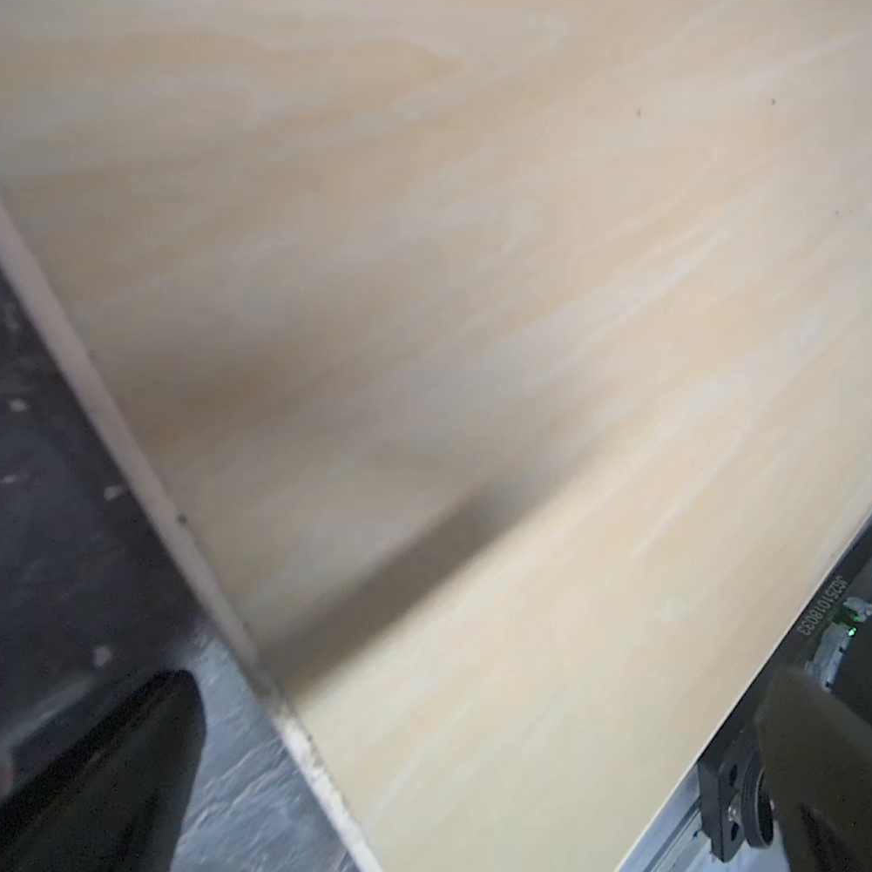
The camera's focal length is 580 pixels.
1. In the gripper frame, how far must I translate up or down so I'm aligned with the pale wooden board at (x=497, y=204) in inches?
Up by 2.6 inches
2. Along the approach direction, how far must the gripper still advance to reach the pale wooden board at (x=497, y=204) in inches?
1.8 inches
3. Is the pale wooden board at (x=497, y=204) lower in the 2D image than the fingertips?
No
